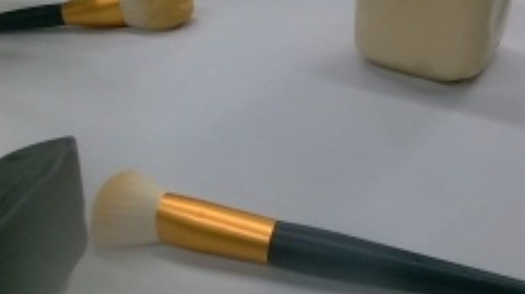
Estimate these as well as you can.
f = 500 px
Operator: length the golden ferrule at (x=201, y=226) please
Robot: 4 centimetres.
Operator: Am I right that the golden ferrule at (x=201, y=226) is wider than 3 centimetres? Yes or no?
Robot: No.
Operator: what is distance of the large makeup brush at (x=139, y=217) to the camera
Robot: 19 centimetres.
